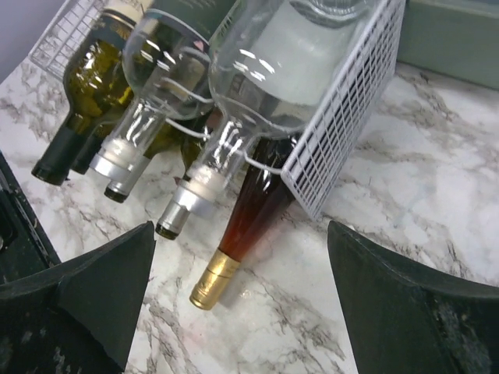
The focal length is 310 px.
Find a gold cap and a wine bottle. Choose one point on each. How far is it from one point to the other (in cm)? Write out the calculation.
Gold cap: pixel (221, 269), depth ≈ 31.7 cm
Wine bottle: pixel (96, 86), depth ≈ 29.1 cm
Difference in the image plane ≈ 21.7 cm
Depth difference = 31.7 - 29.1 = 2.6 cm
Distance = √(difference in the image plane² + depth difference²) = √(21.7² + 2.6²) = 21.9 cm
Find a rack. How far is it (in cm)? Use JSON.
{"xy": [310, 169], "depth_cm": 25.5}
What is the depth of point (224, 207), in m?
0.389
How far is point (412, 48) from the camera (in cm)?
33.4
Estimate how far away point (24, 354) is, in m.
0.066
